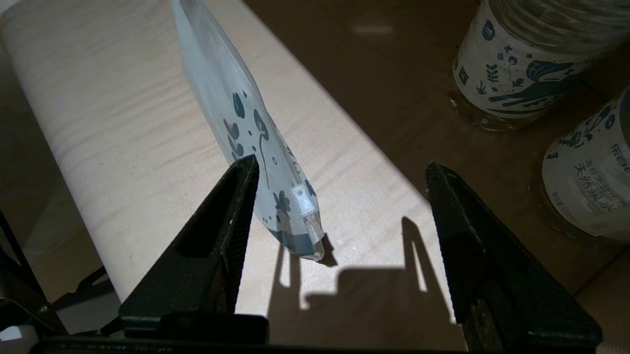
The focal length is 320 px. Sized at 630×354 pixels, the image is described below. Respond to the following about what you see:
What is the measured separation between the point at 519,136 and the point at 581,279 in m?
0.096

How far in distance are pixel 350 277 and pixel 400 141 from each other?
9.9cm

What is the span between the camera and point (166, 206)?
0.221 meters

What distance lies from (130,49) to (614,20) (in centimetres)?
32.2

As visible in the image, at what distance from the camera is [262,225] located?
0.690 ft

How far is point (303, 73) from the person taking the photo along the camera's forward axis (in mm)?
252

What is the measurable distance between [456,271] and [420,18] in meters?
0.238

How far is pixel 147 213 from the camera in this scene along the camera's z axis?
0.725ft

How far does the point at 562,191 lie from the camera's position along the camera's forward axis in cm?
16.8

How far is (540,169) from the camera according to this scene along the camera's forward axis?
189 millimetres

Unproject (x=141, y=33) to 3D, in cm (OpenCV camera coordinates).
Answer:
(-15.4, -12.5, 28.1)

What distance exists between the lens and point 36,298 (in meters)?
0.380

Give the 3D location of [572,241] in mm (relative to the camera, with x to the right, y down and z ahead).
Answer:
(158, 41, 192)

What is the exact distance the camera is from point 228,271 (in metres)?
0.079

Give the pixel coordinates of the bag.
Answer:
(245,132)

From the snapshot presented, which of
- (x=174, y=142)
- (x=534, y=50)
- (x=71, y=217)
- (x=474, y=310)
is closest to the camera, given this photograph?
(x=474, y=310)

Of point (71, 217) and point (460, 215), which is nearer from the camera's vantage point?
point (460, 215)

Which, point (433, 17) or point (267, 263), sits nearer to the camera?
point (267, 263)
